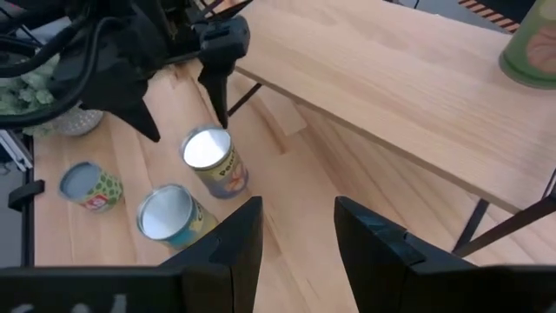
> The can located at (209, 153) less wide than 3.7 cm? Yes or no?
No.
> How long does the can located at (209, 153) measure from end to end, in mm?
112 mm.
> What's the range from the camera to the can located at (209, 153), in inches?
14.0 in.
